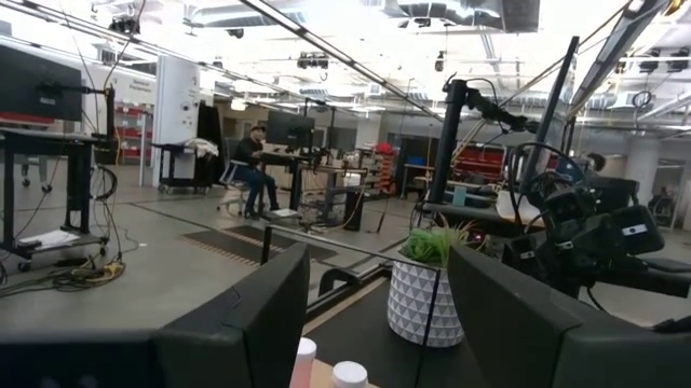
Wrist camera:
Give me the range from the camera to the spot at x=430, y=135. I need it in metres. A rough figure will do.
~4.4m
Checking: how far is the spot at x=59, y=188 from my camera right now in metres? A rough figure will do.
~3.2m
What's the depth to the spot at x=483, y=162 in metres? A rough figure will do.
~3.5m
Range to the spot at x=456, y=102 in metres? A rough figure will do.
~1.0m
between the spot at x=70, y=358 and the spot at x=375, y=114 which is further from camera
the spot at x=375, y=114
